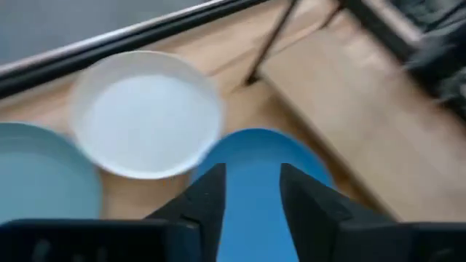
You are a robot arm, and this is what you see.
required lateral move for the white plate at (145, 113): Left.
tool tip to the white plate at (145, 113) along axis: 8.4 inches.
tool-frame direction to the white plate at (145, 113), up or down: Down.
